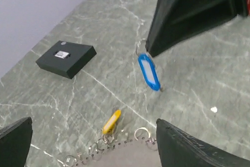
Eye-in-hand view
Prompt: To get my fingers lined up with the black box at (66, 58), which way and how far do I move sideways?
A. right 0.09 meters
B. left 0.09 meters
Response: B

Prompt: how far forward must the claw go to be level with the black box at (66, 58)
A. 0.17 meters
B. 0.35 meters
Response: B

